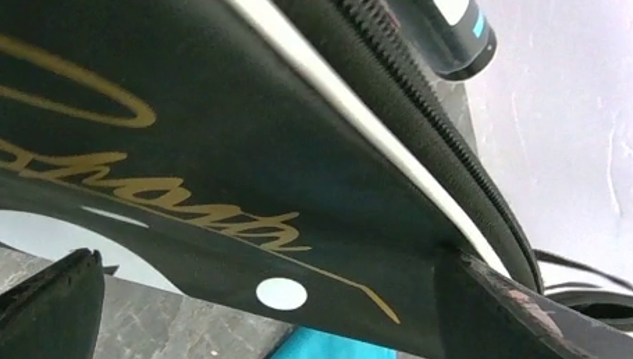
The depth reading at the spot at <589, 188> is 74.0 cm.
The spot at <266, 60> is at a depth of 8.0 cm.
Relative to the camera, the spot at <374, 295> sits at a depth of 17.9 cm.
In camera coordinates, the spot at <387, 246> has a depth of 14.3 cm.
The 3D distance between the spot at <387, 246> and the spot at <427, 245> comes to 0.9 cm.
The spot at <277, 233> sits 14.3 cm from the camera.
